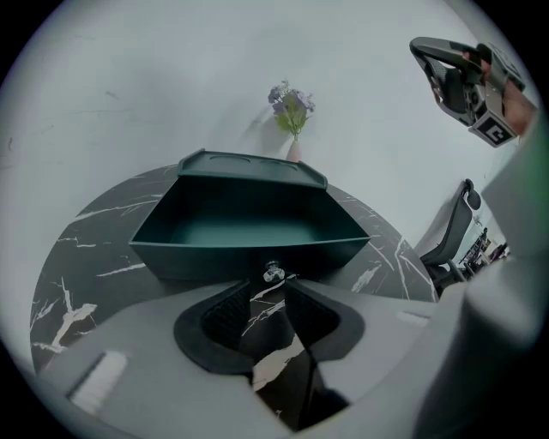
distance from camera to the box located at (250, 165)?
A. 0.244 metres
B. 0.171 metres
A
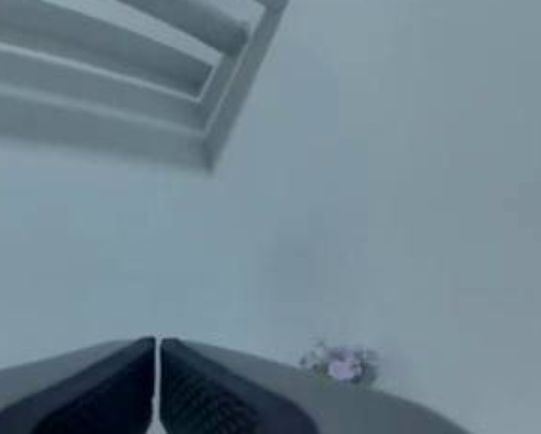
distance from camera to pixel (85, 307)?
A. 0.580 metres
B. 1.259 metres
A
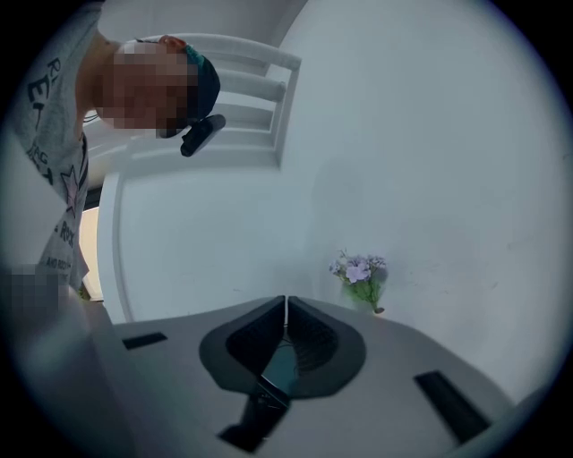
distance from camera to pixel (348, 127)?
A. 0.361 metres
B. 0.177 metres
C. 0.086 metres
A
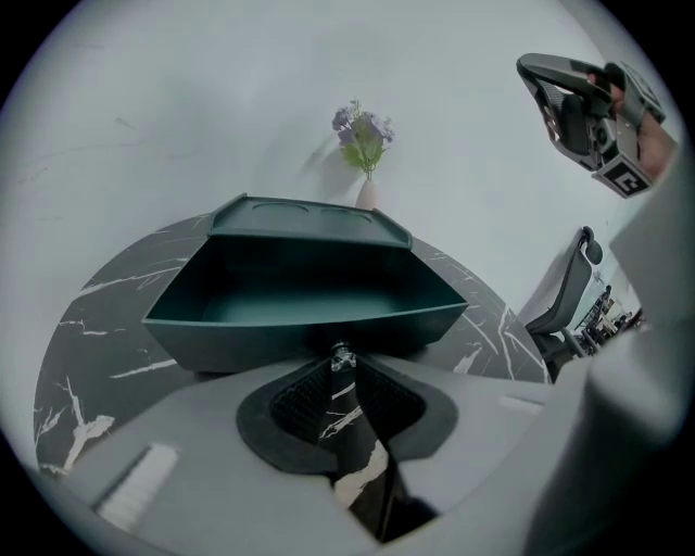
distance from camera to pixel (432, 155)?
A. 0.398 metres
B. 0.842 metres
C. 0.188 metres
A
